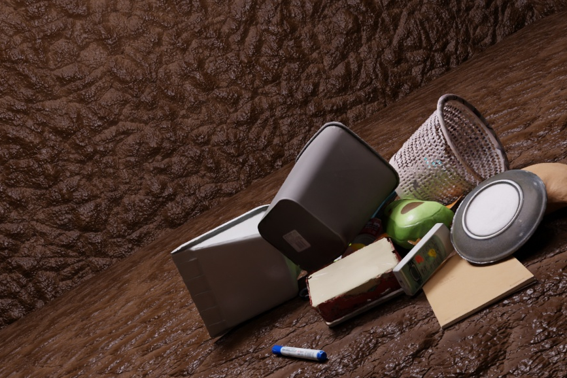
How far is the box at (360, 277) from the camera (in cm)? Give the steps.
Opposite edges: (310, 303), (400, 258)
True size parallel to the image plane ~ 17.3 cm
Size in pixels = sqrt((400 - 310)**2 + (303 - 258)**2) = 101 px
Focal length ~ 600 px
Distance = focal length * true size / size in pixels = 600 * 17.3 / 101 = 102.8 cm
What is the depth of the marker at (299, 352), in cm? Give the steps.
Opposite edges: (271, 349), (326, 356)
True size parallel to the image plane ~ 9.2 cm
Size in pixels = sqrt((326 - 271)**2 + (356 - 349)**2) = 55 px
Distance = focal length * true size / size in pixels = 600 * 9.2 / 55 = 100.4 cm
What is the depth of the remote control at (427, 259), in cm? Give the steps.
Opposite edges: (449, 231), (399, 284)
True size parallel to the image plane ~ 12.2 cm
Size in pixels = sqrt((449 - 399)**2 + (284 - 231)**2) = 73 px
Distance = focal length * true size / size in pixels = 600 * 12.2 / 73 = 100.3 cm
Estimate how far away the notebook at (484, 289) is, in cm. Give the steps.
Opposite edges: (431, 307), (519, 261)
True size parallel to the image plane ~ 15.7 cm
Size in pixels = sqrt((519 - 431)**2 + (307 - 261)**2) = 99 px
Distance = focal length * true size / size in pixels = 600 * 15.7 / 99 = 95.2 cm
